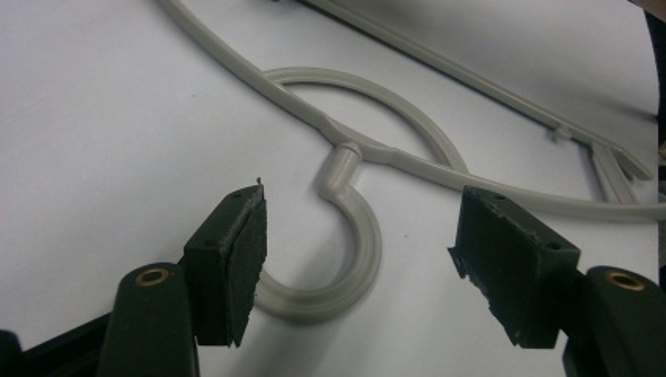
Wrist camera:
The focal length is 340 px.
Query: I'm checking: pixel (476, 129) further than 10 centimeters from the camera?
1: Yes
2: No
Result: 1
Query: is pixel (349, 60) nearer to camera compared to pixel (154, 134)
1: Yes
2: No
Result: 2
Query: Pixel (484, 84) or the hook seen at (368, 256): which one is farther away from the camera?
1: the hook seen at (368, 256)
2: pixel (484, 84)
Result: 2
